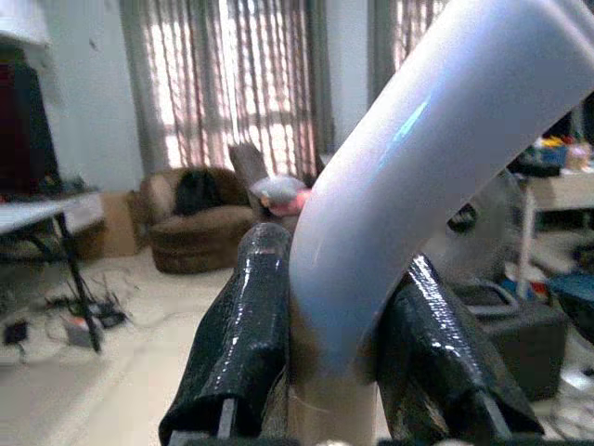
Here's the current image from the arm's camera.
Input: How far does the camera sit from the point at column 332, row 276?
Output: Roughly 0.065 m.
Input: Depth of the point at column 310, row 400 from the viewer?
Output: Roughly 0.078 m.
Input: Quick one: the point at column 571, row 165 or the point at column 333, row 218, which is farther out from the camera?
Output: The point at column 571, row 165.
